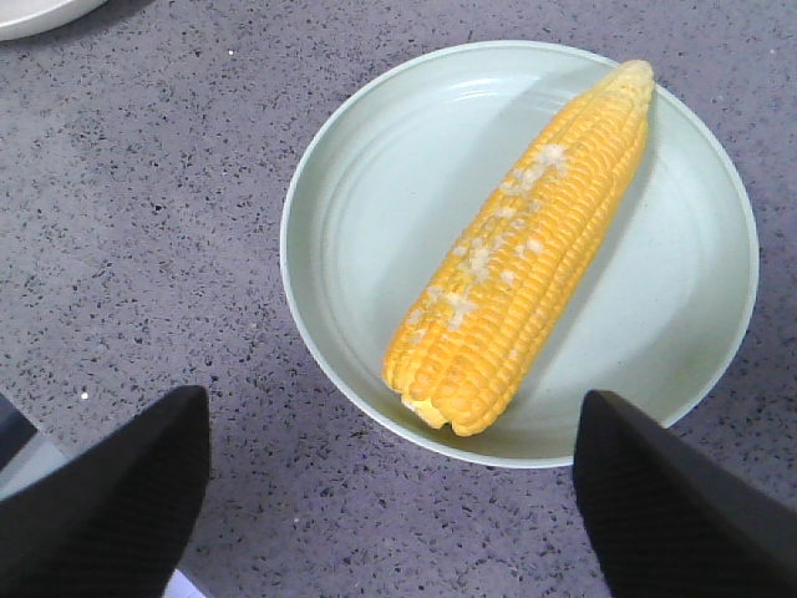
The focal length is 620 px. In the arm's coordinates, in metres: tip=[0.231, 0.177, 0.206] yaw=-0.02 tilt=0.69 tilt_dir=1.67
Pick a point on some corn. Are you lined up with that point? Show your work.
Corn: pixel (466, 343)
Going straight down, the gripper lands at: (421, 456)
Offset right in the picture ≈ 0.017 m
Offset up in the picture ≈ 0.037 m
Picture right, in the arm's axes = (cos(yaw), sin(yaw)) = (cos(-0.02), sin(-0.02)) = (1.000, -0.020)
Picture up, in the arm's axes = (-sin(yaw), cos(yaw)) = (0.020, 1.000)
Move = offset right × picture right + offset up × picture up = 0.017 × (1.000, -0.020) + 0.037 × (0.020, 1.000) = (0.018, 0.037) m
Goal = tip + move = (0.231, 0.177) + (0.018, 0.037) = (0.249, 0.214) m
Distance to move = √(0.018² + 0.037²) = 0.041 m
Lined up (within 0.02 m)? 0.041 ≥ 0.02, so no
